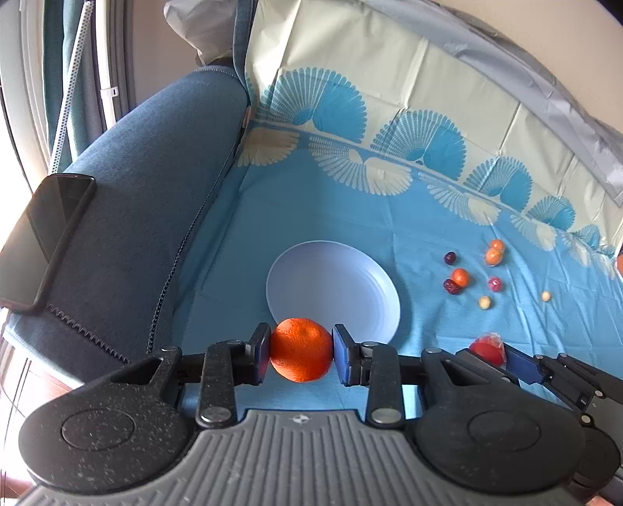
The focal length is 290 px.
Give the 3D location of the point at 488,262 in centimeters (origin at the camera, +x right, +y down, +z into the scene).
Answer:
(39.5, 0.4, 52.7)

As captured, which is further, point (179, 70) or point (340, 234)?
point (179, 70)

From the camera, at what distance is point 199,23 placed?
45.4cm

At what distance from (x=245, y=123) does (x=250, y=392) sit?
531 mm

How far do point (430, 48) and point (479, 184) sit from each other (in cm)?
39.4

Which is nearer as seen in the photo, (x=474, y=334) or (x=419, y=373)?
(x=419, y=373)

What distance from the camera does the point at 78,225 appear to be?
0.21m

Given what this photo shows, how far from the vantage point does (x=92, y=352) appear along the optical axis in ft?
0.60

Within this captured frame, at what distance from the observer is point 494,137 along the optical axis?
23.34 inches

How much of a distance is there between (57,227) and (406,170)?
699 mm

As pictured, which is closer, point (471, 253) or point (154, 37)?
point (471, 253)

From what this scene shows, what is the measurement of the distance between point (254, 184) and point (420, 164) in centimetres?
42.7

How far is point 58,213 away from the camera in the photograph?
0.651 ft

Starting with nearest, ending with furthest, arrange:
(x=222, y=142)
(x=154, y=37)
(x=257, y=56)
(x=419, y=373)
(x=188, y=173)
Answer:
1. (x=419, y=373)
2. (x=188, y=173)
3. (x=222, y=142)
4. (x=257, y=56)
5. (x=154, y=37)

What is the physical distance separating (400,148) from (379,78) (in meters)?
0.18

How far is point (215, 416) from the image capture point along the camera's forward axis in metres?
0.06

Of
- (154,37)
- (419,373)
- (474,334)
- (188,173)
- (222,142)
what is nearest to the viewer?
(419,373)

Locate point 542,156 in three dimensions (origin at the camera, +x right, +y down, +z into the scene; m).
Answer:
(0.699, -0.303, 0.592)

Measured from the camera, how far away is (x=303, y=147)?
2.069 ft

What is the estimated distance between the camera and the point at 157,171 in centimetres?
30.7

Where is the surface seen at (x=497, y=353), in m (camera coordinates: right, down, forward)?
(0.130, 0.062, 0.155)

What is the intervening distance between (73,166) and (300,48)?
501 millimetres

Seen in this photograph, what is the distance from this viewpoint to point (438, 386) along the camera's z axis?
70 mm
